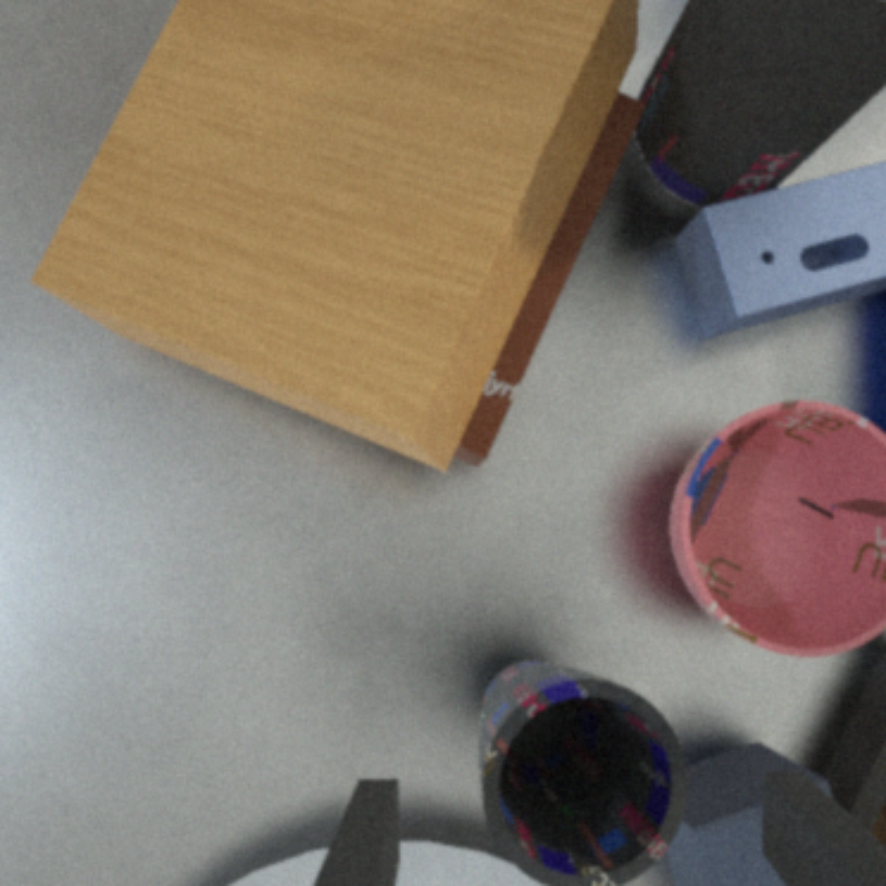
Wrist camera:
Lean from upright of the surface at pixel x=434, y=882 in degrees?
68°

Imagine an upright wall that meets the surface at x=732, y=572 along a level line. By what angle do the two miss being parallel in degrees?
90°

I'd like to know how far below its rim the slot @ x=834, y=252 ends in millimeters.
17 millimetres

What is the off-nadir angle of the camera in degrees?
8°

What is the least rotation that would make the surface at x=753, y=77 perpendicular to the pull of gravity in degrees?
90°

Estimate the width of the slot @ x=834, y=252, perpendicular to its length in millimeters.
9 millimetres

